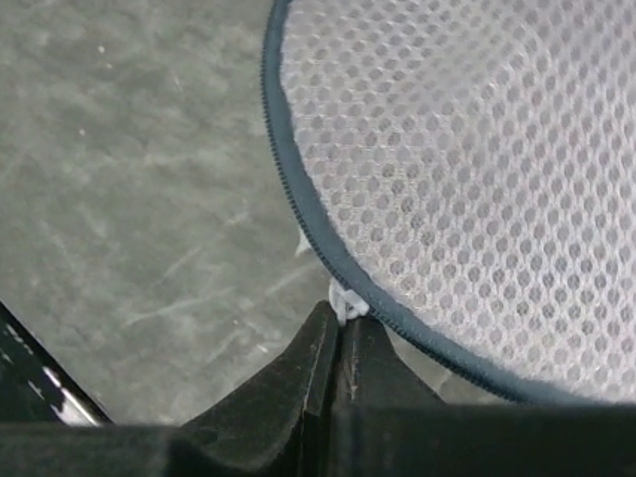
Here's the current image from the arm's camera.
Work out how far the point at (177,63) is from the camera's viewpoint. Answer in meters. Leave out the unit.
0.32
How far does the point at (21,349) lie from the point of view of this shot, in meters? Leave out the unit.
0.29
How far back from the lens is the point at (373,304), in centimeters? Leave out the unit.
13
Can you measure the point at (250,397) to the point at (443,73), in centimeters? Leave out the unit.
8
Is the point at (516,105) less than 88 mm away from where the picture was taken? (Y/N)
N
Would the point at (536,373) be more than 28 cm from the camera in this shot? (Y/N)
N
